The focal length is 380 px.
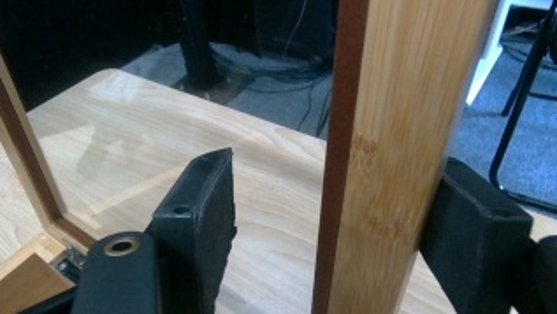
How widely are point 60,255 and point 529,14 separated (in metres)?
1.994

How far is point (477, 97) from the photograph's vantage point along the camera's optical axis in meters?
1.403

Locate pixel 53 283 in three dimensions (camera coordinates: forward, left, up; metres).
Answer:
(0.266, 0.157, -0.088)

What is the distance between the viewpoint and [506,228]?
0.069 m

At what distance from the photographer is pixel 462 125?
129.7 cm

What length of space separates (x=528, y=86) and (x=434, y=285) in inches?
35.04

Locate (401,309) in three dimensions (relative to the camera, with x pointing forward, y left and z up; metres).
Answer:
(0.270, -0.088, -0.110)

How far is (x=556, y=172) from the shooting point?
1106 millimetres

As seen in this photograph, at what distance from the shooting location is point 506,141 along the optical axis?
1017mm

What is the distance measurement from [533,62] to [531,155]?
365 mm

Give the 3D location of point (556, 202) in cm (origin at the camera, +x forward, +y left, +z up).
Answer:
(103.3, -76.6, -12.6)

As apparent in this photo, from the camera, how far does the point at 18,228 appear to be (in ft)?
1.184

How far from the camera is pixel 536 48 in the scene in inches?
35.96

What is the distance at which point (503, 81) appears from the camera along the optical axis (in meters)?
1.454

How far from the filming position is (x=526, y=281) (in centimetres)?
6.8
